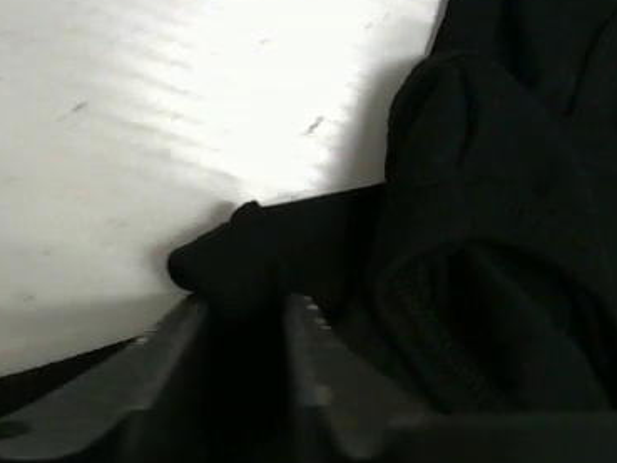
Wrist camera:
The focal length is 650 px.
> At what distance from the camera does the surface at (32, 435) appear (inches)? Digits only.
2.7
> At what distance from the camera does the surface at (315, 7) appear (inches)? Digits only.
6.1
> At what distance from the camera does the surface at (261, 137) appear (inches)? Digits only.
6.0
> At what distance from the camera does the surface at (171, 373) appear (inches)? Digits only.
3.9
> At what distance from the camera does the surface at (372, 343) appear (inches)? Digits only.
6.3
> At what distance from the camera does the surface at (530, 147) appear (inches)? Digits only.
6.5
